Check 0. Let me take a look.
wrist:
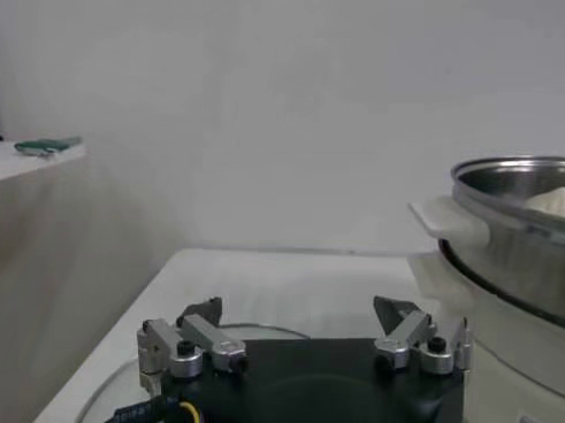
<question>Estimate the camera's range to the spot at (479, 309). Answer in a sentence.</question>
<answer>From the viewpoint of this photo, the spot at (479, 309) is 30 centimetres away.</answer>
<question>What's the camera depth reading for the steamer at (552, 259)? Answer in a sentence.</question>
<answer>From the lens, the steamer at (552, 259) is about 25 centimetres away.</answer>
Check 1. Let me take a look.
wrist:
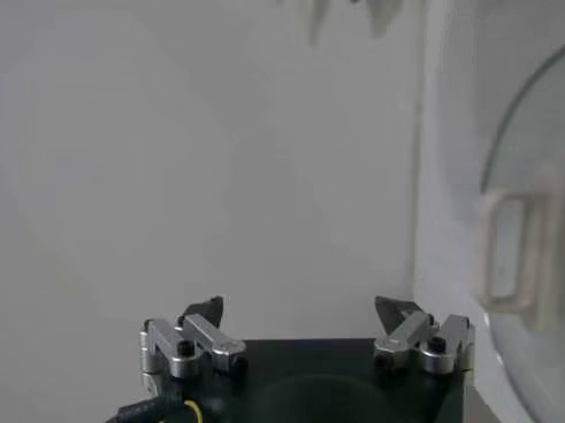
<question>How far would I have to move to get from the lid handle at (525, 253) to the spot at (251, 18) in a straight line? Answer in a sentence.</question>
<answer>The distance of the lid handle at (525, 253) from the spot at (251, 18) is about 53 centimetres.</answer>
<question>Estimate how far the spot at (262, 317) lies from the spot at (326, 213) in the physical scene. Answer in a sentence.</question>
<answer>distance from the spot at (326, 213) to the spot at (262, 317) is roughly 23 centimetres</answer>
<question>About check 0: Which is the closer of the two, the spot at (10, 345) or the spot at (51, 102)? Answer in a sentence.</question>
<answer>Of the spot at (51, 102) and the spot at (10, 345), the one nearer the lens is the spot at (51, 102).</answer>
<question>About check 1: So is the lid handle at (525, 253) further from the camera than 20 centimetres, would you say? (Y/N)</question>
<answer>Y.</answer>
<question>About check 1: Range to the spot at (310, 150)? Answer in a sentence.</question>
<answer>The distance from the camera to the spot at (310, 150) is 64 centimetres.</answer>
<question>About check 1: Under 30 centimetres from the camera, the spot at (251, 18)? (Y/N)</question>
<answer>N.</answer>
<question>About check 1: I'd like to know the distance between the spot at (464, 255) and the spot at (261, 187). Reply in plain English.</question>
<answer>Straight-line distance, the spot at (464, 255) to the spot at (261, 187): 34 centimetres.</answer>
